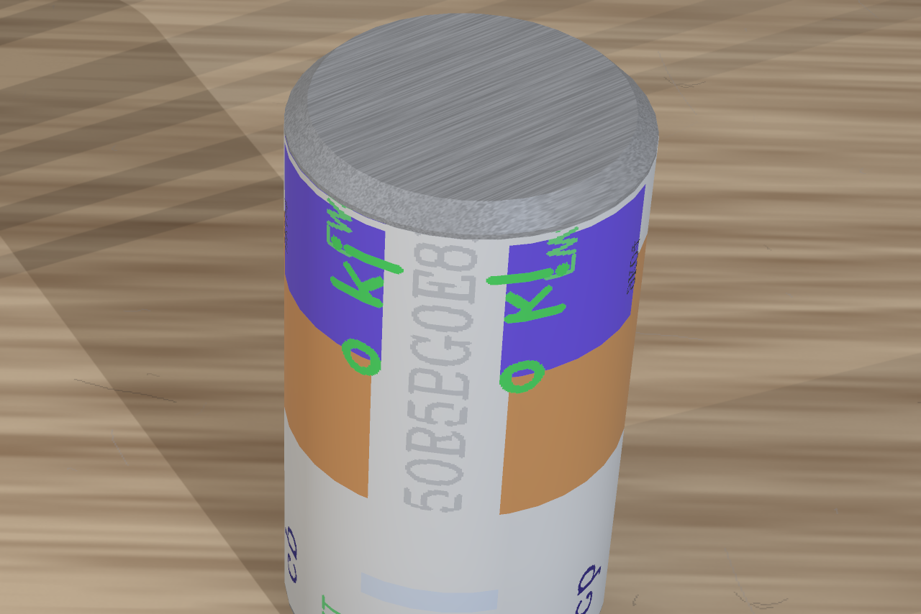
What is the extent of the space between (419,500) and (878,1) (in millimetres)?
304

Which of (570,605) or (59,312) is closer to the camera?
(570,605)

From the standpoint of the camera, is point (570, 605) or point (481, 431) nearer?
point (481, 431)

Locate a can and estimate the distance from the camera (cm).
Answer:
(459, 317), 40.7 cm

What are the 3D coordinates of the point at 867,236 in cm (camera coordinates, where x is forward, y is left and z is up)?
(59.6, -10.1, 1.7)

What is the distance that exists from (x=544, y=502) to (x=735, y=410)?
11.4 cm

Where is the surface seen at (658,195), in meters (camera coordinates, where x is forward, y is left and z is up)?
(0.606, -0.050, 0.028)

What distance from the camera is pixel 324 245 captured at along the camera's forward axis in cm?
41.1

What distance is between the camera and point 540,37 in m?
0.436

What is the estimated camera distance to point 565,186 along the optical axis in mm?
400

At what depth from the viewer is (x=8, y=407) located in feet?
1.749

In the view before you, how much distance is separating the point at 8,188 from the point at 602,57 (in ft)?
0.706

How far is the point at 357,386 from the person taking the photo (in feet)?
1.391

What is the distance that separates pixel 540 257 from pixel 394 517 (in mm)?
66

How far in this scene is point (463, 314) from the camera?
0.406 metres

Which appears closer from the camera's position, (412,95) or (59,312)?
(412,95)

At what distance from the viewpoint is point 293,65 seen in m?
0.644

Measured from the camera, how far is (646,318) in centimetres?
56.8
